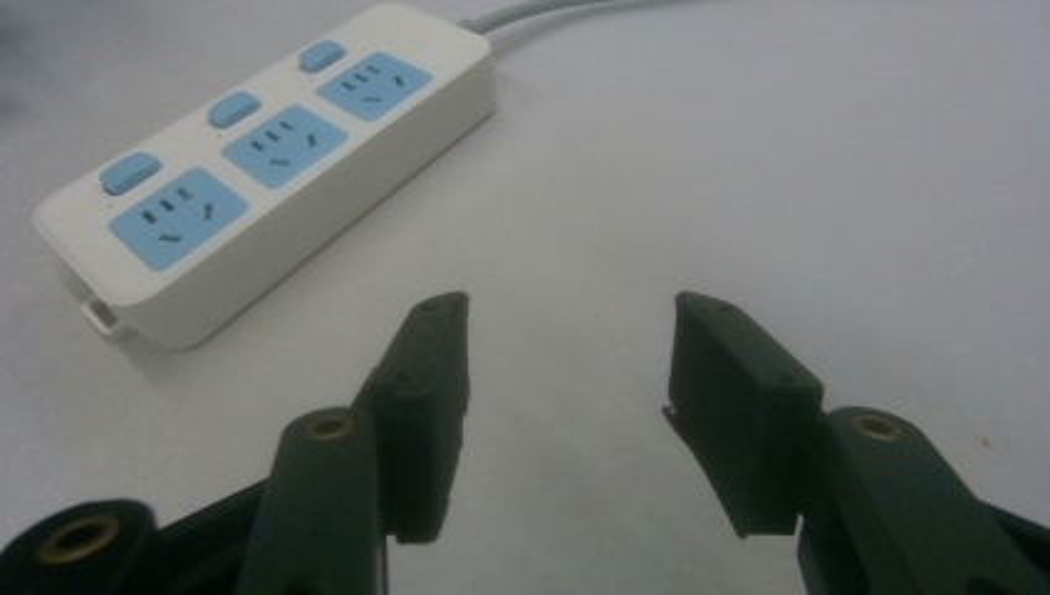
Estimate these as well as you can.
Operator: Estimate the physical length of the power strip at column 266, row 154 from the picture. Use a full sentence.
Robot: In the real world, the longest dimension of the power strip at column 266, row 154 is about 15.9 cm.
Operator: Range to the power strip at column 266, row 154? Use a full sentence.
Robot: Relative to the camera, the power strip at column 266, row 154 sits at a depth of 18.5 cm.
